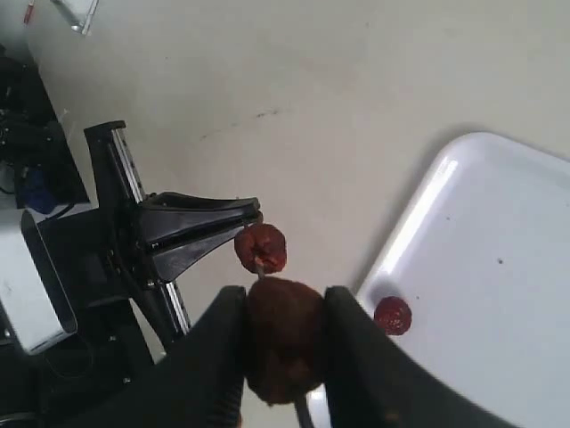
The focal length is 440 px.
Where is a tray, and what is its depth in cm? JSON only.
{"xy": [499, 267], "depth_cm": 27.5}
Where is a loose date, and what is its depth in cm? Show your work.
Location: (393, 316)
Edges: (379, 301), (407, 329)
Size in pixels = √((407 − 379)² + (329 − 301)²) = 40 px
Real size ≈ 2.6 cm
Depth = focal length × real size ÷ size in pixels = 440 × 2.6 ÷ 40 = 28.6 cm
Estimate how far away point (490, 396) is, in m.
0.266
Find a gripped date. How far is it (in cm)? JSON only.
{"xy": [283, 343], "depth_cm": 10.2}
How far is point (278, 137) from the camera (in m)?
0.462
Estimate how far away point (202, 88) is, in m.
0.603
